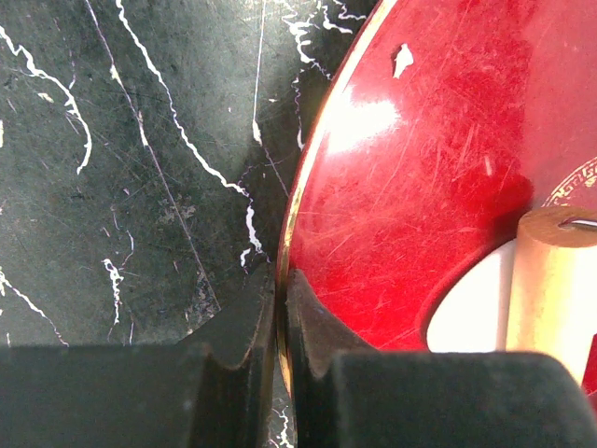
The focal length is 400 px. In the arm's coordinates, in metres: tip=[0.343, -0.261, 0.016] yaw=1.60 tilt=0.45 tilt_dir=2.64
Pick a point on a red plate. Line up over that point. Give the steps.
Red plate: pixel (531, 117)
Going straight down, the gripper lands at: (279, 274)
Offset right in the picture ~ 0.092 m
Offset up in the picture ~ 0.053 m
Picture right, in the arm's axes = (cos(yaw), sin(yaw)) = (cos(1.60), sin(1.60)) = (-0.029, 1.000)
Picture up, in the arm's axes = (-sin(yaw), cos(yaw)) = (-1.000, -0.029)
Move = offset right * picture right + offset up * picture up = 0.092 * (-0.029, 1.000) + 0.053 * (-1.000, -0.029) = (-0.056, 0.090) m
Goal = tip + move = (0.343, -0.261) + (-0.056, 0.090) = (0.287, -0.171) m
Length of the move = sqrt((-0.056)**2 + 0.090**2) = 0.106 m
Lined up to begin with (within 0.02 m)? 0.106 >= 0.02, so no
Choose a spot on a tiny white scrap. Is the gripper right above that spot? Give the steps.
Tiny white scrap: pixel (405, 60)
Going straight down, the gripper lands at: (279, 274)
Offset right in the picture ~ 0.039 m
Offset up in the picture ~ 0.073 m
Picture right, in the arm's axes = (cos(yaw), sin(yaw)) = (cos(1.60), sin(1.60)) = (-0.029, 1.000)
Picture up, in the arm's axes = (-sin(yaw), cos(yaw)) = (-1.000, -0.029)
Move = offset right * picture right + offset up * picture up = 0.039 * (-0.029, 1.000) + 0.073 * (-1.000, -0.029) = (-0.074, 0.037) m
Goal = tip + move = (0.343, -0.261) + (-0.074, 0.037) = (0.269, -0.224) m
Length of the move = sqrt((-0.074)**2 + 0.037**2) = 0.083 m
Lined up (within 0.02 m)? 0.083 >= 0.02, so no
